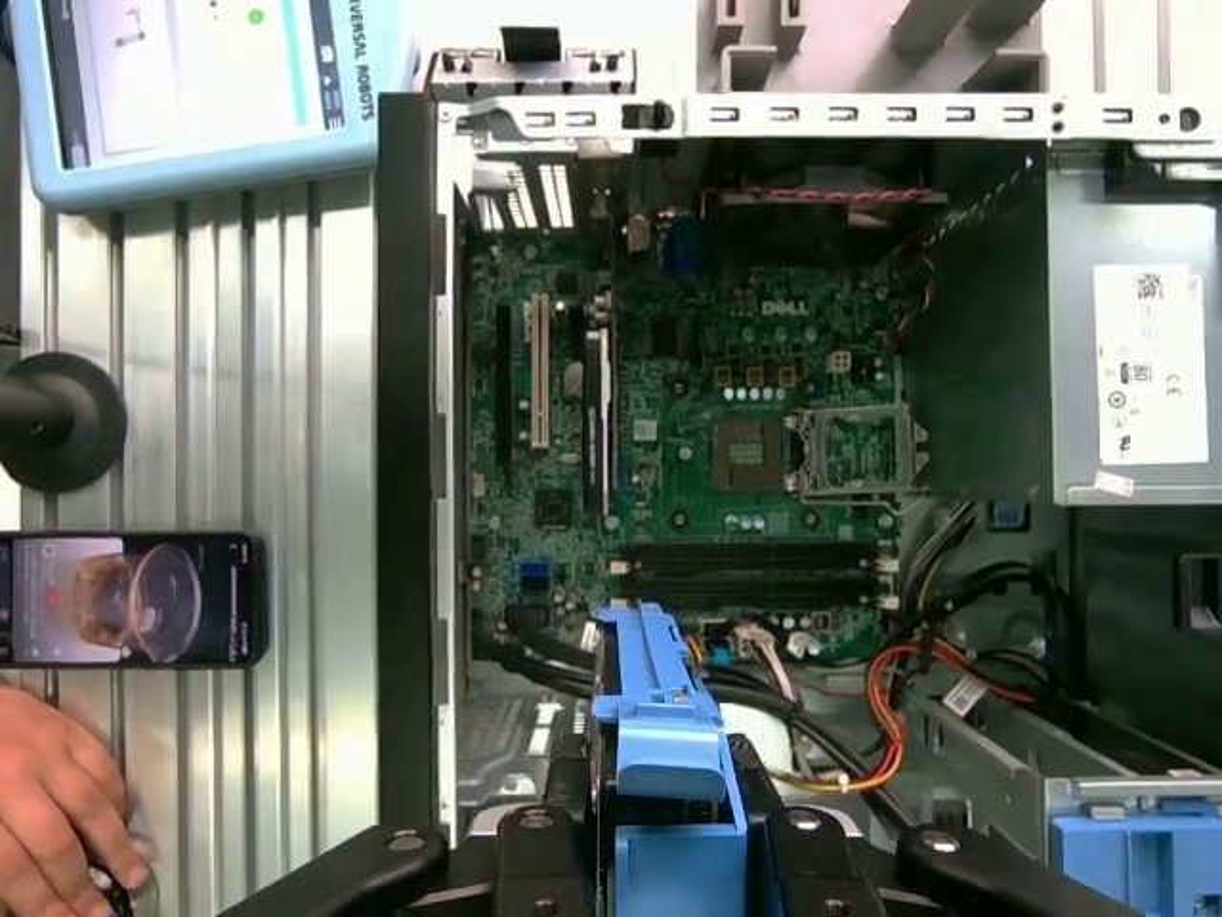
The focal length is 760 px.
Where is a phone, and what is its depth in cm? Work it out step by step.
Position in the image: (159, 600)
Endpoints: (133, 667), (135, 533)
Apparent span = √((135 − 133)² + (667 − 533)²) = 134 px
Real span ≈ 7.8 cm
Distance from the camera = focal length × real span ÷ apparent span = 760 × 7.8 ÷ 134 = 44.2 cm
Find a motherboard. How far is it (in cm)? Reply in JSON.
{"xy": [690, 444], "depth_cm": 43.2}
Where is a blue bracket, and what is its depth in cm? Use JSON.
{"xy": [659, 717], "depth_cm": 14.4}
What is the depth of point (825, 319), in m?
0.434
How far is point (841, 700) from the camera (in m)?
0.431
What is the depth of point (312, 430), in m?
0.447
